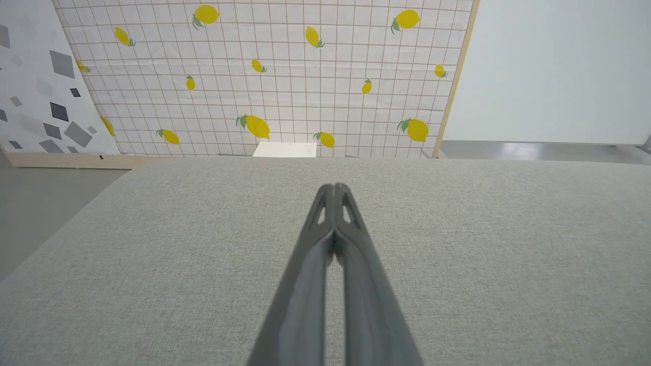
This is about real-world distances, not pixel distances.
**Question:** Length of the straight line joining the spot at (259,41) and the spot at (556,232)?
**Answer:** Just about 827 mm.

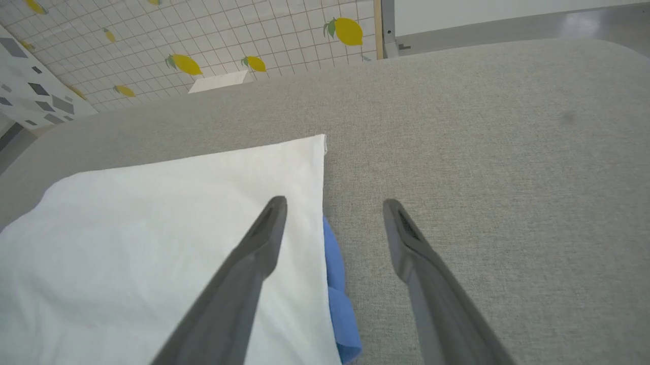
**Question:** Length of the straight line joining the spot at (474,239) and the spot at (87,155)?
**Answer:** Just about 511 mm.

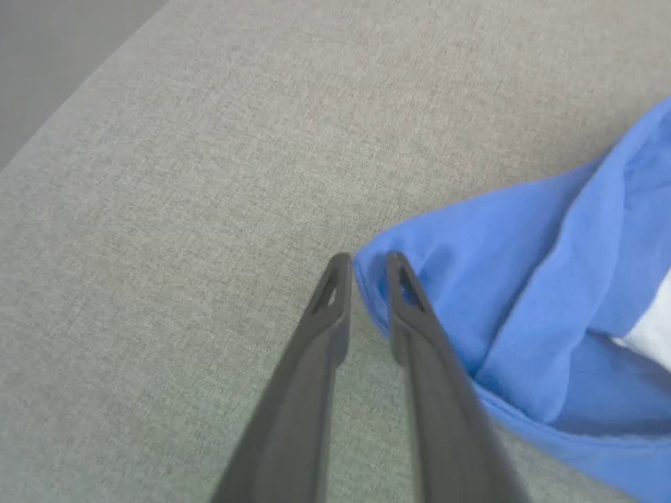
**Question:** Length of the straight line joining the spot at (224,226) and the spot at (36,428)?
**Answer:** Just about 115 mm.

